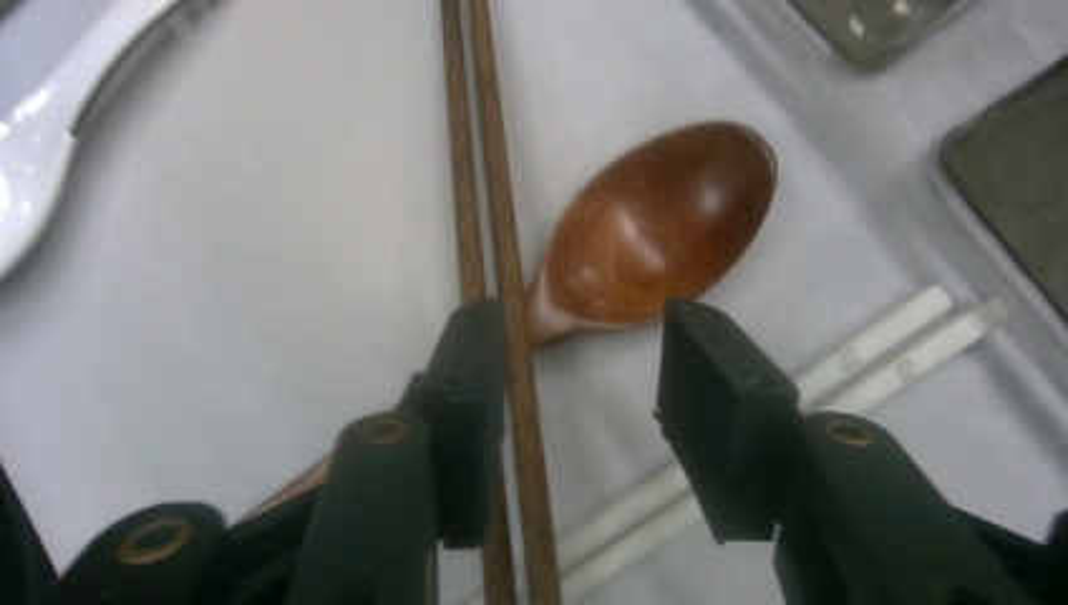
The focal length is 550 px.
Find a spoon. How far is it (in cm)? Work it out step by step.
Position in the image: (661, 220)
Endpoints: (527, 301), (774, 160)
Span in the image = sqrt((774 - 527)^2 + (301 - 160)^2) = 284 px
True span: about 7.0 cm
Distance from the camera = focal length * true span / span in the image = 550 * 7.0 / 284 = 13.6 cm
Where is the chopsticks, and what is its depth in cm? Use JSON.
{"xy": [487, 152], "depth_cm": 15.0}
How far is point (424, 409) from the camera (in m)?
0.07
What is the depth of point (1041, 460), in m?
0.14
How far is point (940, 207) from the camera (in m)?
0.15
